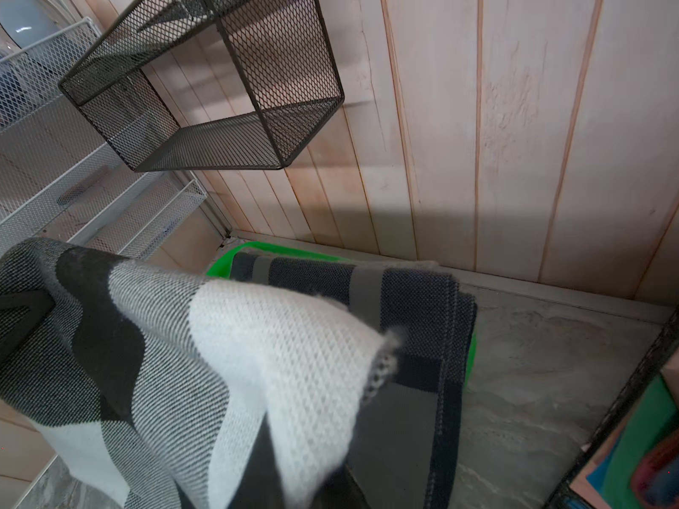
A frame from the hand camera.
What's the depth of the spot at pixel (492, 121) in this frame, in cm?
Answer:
30.7 cm
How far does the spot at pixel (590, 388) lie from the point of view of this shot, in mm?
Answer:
303 mm
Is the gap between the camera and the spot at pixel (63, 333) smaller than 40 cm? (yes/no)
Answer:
Yes
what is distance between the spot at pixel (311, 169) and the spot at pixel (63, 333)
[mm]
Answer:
373 mm
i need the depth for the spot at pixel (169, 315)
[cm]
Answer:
11.1 cm
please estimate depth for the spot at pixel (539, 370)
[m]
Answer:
0.322 m
